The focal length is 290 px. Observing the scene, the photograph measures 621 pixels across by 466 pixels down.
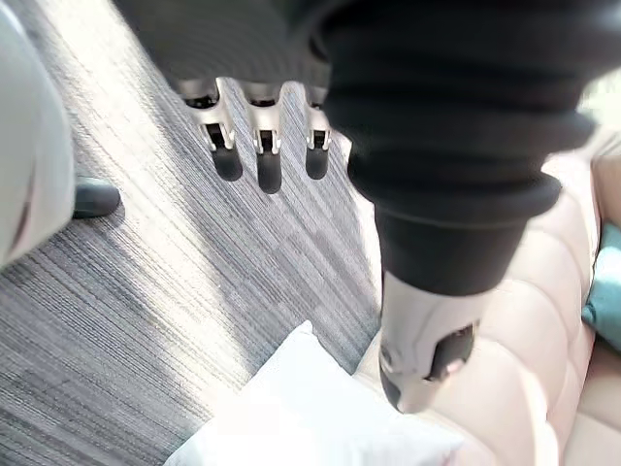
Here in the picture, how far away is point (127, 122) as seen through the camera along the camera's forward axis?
499mm

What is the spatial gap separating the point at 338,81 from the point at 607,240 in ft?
4.179

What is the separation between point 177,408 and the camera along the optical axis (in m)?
0.541

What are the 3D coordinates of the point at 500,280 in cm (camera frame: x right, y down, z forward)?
(3.9, 0.8, 6.3)

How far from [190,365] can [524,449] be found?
605 mm

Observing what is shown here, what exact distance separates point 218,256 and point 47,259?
0.255m

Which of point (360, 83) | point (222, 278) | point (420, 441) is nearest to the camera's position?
point (360, 83)

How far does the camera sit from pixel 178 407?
54.2 centimetres

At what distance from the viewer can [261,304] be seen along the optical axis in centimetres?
64.7

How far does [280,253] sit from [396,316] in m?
0.620

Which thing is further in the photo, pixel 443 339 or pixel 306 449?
pixel 306 449

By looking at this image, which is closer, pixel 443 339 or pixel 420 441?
pixel 443 339

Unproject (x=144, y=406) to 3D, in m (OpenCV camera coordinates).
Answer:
(-0.302, 0.285, 0.511)

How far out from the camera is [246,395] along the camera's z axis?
60.2 cm

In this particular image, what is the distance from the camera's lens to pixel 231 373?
1.971ft

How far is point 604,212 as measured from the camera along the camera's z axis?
0.930m

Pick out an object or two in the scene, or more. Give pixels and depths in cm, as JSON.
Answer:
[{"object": "white cushion", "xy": [302, 407], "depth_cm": 53.7}]

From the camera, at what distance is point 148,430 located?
51.4 centimetres
